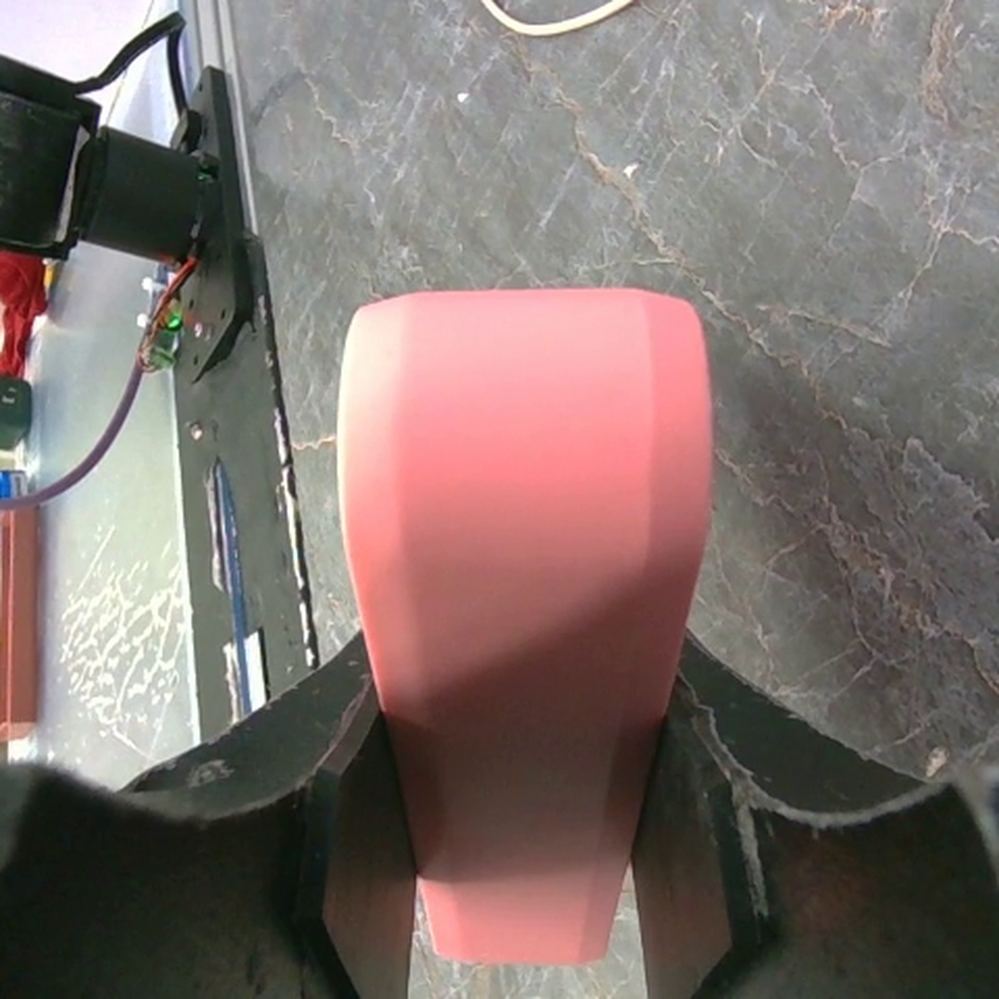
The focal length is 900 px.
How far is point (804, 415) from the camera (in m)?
0.194
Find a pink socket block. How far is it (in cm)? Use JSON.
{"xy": [525, 406], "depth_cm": 7.0}
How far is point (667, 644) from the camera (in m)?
0.081
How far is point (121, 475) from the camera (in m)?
0.601
